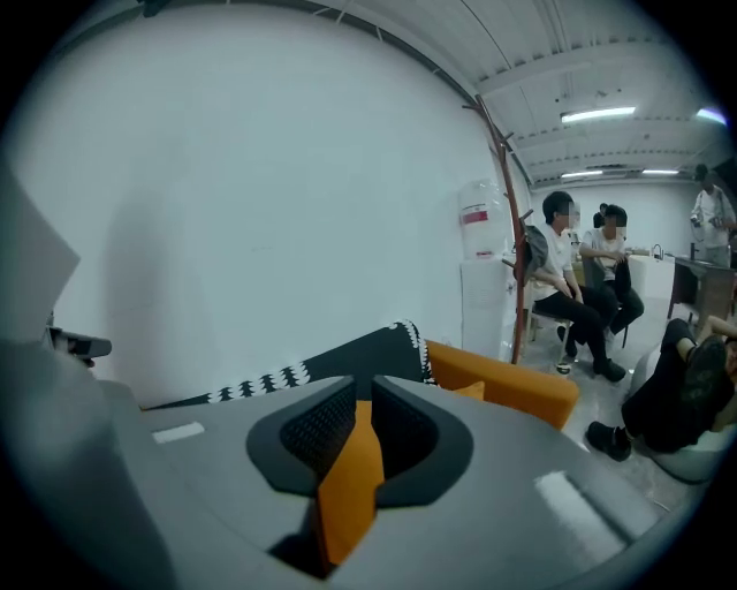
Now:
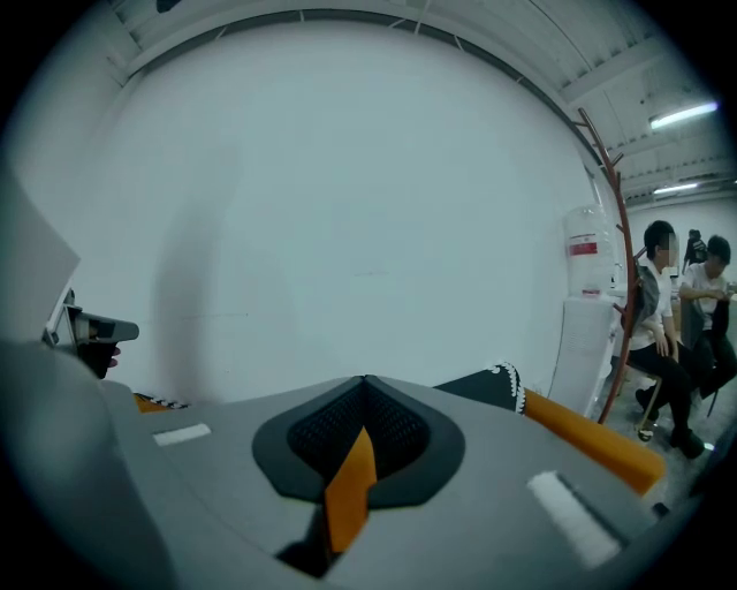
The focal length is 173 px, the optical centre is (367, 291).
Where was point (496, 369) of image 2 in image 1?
[394, 325]
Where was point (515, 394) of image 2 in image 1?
[416, 346]
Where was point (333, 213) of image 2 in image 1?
[219, 199]
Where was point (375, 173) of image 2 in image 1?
[259, 159]
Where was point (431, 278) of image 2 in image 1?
[314, 249]
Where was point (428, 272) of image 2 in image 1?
[311, 244]
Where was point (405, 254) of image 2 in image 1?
[287, 229]
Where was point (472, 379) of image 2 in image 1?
[373, 337]
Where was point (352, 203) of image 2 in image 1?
[236, 188]
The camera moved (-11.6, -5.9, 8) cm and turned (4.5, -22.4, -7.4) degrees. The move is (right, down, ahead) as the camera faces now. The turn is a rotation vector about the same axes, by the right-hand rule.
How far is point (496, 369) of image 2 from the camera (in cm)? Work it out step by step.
Same point in image 1: (394, 325)
Lens distortion: too large to triangulate
Depth ~ 50.9 cm
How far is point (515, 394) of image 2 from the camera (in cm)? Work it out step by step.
Same point in image 1: (416, 346)
Lens distortion: too large to triangulate
Depth ~ 46.4 cm
